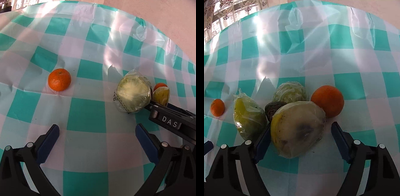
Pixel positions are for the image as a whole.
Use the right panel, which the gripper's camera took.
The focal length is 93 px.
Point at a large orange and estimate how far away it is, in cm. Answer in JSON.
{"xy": [327, 101], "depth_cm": 10.9}
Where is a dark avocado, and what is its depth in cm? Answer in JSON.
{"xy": [273, 109], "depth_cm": 11.2}
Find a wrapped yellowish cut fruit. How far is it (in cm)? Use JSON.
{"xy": [298, 130], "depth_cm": 8.3}
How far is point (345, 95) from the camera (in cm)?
15.1
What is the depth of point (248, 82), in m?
0.190
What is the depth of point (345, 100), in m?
0.147
